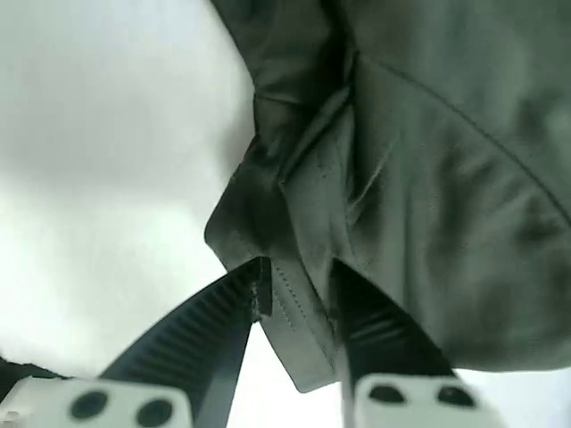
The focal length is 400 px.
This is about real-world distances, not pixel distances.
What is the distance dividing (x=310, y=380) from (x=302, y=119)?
0.11 meters

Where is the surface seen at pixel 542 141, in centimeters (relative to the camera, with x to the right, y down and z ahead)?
(7.5, -2.2, 12.3)

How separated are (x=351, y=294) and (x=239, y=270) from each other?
3.5 cm

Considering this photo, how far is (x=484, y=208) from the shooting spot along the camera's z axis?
0.13 meters

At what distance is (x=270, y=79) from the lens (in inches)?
4.71

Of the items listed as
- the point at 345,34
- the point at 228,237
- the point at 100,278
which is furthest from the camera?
the point at 100,278

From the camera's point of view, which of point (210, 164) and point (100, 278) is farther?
point (100, 278)

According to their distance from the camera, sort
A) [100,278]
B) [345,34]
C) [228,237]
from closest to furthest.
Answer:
[345,34] < [228,237] < [100,278]

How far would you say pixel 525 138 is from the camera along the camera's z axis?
4.82 inches

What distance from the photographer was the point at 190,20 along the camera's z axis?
4.58 inches

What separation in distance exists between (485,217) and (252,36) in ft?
0.31

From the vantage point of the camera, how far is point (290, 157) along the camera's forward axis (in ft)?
0.41

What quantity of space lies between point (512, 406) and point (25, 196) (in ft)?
0.73

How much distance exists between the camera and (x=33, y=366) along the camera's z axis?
18.7 centimetres

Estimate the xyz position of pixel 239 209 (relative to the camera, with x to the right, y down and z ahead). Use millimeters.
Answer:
(-18, -2, 132)

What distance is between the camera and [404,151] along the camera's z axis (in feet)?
0.41

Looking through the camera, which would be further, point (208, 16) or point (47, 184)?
point (47, 184)

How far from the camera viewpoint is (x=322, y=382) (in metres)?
0.17

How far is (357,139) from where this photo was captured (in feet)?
0.41

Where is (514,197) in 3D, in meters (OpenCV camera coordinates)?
(0.071, -0.005, 0.130)

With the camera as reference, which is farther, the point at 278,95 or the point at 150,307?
the point at 150,307

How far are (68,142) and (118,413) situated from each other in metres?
0.10
